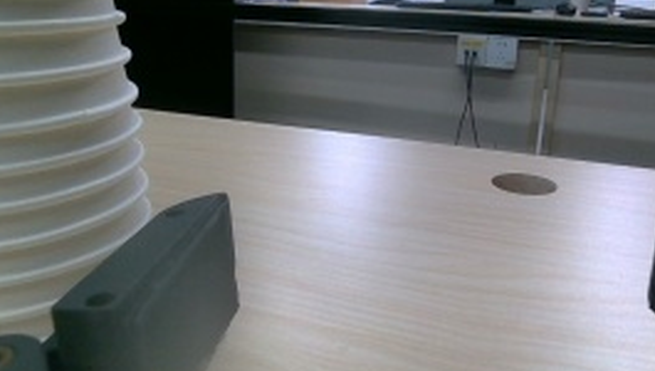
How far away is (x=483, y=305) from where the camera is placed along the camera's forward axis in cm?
24.3

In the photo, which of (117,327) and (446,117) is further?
(446,117)

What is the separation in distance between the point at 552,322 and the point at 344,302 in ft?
0.307

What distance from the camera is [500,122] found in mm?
1554

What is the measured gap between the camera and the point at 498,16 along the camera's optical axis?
4.736 ft

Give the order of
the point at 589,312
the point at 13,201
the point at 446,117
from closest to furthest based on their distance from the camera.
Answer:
1. the point at 13,201
2. the point at 589,312
3. the point at 446,117

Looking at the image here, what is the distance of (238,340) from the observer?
0.227 m

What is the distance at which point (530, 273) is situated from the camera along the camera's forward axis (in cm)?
26.9

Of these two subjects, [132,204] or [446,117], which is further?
[446,117]

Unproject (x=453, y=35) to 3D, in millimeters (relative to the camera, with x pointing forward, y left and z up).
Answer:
(1527, -367, 435)

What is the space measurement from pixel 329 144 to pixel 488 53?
1.124 meters

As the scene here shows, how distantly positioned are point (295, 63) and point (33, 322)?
1.661 metres

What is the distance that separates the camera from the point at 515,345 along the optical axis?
0.695 feet

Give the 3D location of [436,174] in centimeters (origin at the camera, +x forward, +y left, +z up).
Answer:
(42.6, -8.8, 0.9)

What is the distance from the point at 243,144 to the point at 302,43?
131.0 centimetres

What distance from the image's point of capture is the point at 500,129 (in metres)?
1.560

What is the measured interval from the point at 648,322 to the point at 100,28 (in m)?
0.244

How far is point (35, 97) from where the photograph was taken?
0.551 feet

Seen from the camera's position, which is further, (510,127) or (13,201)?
(510,127)

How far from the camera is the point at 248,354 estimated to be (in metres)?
0.217

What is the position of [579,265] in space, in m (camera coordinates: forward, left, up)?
(0.273, -0.135, -0.043)

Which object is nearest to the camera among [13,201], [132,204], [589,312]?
[13,201]

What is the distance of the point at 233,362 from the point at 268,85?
1.697 m
